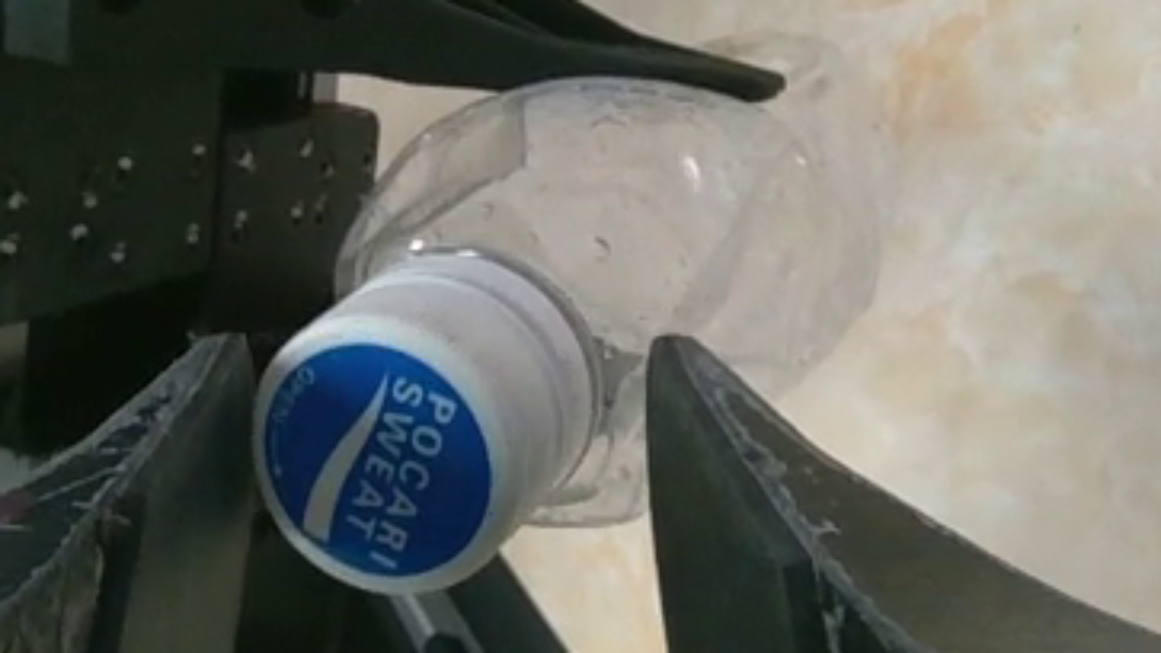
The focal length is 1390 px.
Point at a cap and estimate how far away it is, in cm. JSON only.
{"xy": [426, 395], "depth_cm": 13.3}
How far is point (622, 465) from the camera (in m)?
0.16
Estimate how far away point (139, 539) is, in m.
0.09
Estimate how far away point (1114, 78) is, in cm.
36.7
